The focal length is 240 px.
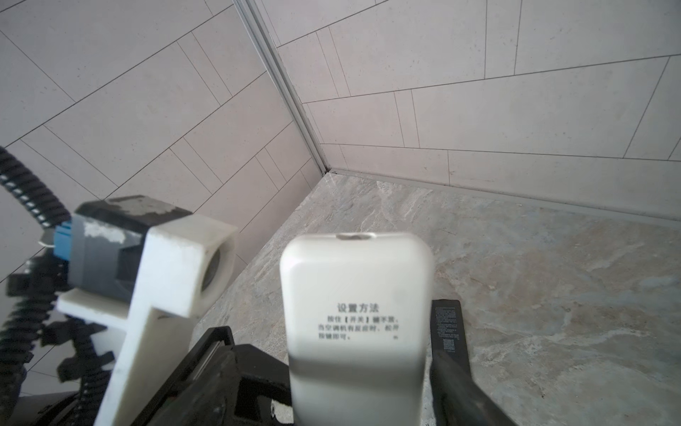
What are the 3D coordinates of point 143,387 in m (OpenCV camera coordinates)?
(-0.073, 0.058, 0.094)

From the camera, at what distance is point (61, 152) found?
16.80 inches

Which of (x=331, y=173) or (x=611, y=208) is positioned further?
(x=331, y=173)

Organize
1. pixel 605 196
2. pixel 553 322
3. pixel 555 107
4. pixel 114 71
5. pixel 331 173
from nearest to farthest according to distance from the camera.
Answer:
pixel 553 322
pixel 555 107
pixel 605 196
pixel 114 71
pixel 331 173

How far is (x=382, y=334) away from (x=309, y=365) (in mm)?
29

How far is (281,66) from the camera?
0.619 m

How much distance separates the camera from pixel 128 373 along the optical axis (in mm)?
83

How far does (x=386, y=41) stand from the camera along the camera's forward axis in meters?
0.424

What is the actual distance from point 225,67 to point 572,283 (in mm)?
756

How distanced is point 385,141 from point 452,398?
57.4 centimetres

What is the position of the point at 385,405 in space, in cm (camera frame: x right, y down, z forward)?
(2.1, 6.1, 8.9)

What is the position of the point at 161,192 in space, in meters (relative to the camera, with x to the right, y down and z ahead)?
(-0.377, -0.079, 0.540)

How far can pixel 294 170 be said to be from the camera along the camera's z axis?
2.465 feet

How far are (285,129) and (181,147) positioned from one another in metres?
0.277

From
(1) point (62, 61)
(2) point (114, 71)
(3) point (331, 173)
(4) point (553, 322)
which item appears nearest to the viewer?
(4) point (553, 322)

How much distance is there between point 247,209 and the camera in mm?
679

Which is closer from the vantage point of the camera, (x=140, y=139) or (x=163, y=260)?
(x=163, y=260)

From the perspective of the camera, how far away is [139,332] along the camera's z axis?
8.1 centimetres

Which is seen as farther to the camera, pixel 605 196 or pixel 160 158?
pixel 160 158

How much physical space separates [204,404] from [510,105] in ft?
1.644

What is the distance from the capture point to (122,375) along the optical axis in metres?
0.083

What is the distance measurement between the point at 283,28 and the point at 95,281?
0.642 meters

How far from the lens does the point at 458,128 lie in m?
0.453
